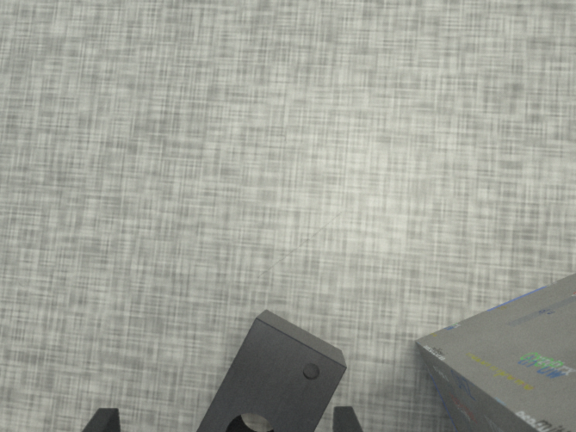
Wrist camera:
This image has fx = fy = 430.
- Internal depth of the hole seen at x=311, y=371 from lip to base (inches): 0.2
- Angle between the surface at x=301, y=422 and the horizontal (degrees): 0
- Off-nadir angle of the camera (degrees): 8
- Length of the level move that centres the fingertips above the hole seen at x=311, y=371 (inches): 1.0
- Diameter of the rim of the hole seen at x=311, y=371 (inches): 0.3
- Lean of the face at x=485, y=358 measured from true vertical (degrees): 0
